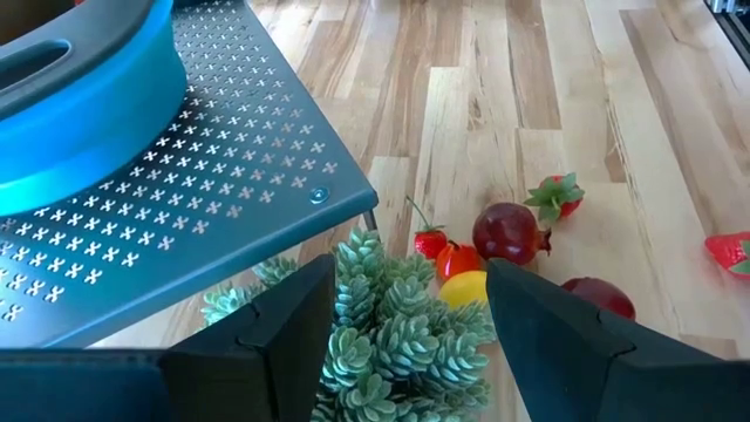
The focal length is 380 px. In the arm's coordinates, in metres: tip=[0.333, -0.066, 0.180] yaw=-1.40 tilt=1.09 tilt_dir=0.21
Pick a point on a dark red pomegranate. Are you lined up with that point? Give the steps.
Dark red pomegranate: at (509, 238)
Spot straight below the gripper: (413, 339)
Offset right in the image ≈ 0.074 m
Offset up in the image ≈ 0.111 m
Image right, in the arm's axes = (cos(yaw), sin(yaw)) = (cos(-1.40), sin(-1.40)) = (0.170, -0.985)
Image up, in the arm's axes = (-sin(yaw), cos(yaw)) = (0.985, 0.170)
Move = offset right * image right + offset up * image up = 0.074 * (0.170, -0.985) + 0.111 * (0.985, 0.170) = (0.122, -0.054) m
Goal = tip + move = (0.333, -0.066) + (0.122, -0.054) = (0.455, -0.120) m
Length of the move = sqrt(0.122^2 + (-0.054)^2) = 0.133 m
Lined up (within 0.02 m)? 0.133 >= 0.02, so no
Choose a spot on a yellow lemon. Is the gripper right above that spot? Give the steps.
Yellow lemon: at (464, 288)
Spot straight below the gripper: (413, 339)
Offset right in the image ≈ 0.039 m
Offset up in the image ≈ 0.077 m
Image right, in the arm's axes = (cos(yaw), sin(yaw)) = (cos(-1.40), sin(-1.40)) = (0.170, -0.985)
Image up, in the arm's axes = (-sin(yaw), cos(yaw)) = (0.985, 0.170)
Move = offset right * image right + offset up * image up = 0.039 * (0.170, -0.985) + 0.077 * (0.985, 0.170) = (0.082, -0.025) m
Goal = tip + move = (0.333, -0.066) + (0.082, -0.025) = (0.415, -0.091) m
Length of the move = sqrt(0.082^2 + (-0.025)^2) = 0.086 m
Lined up (within 0.02 m)? 0.086 >= 0.02, so no
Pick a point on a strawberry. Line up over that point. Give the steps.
Strawberry: at (558, 195)
Spot straight below the gripper: (413, 339)
Offset right in the image ≈ 0.123 m
Offset up in the image ≈ 0.155 m
Image right, in the arm's axes = (cos(yaw), sin(yaw)) = (cos(-1.40), sin(-1.40)) = (0.170, -0.985)
Image up, in the arm's axes = (-sin(yaw), cos(yaw)) = (0.985, 0.170)
Move = offset right * image right + offset up * image up = 0.123 * (0.170, -0.985) + 0.155 * (0.985, 0.170) = (0.174, -0.095) m
Goal = tip + move = (0.333, -0.066) + (0.174, -0.095) = (0.507, -0.161) m
Length of the move = sqrt(0.174^2 + (-0.095)^2) = 0.198 m
Already lined up (within 0.02 m)? 0.198 >= 0.02, so no
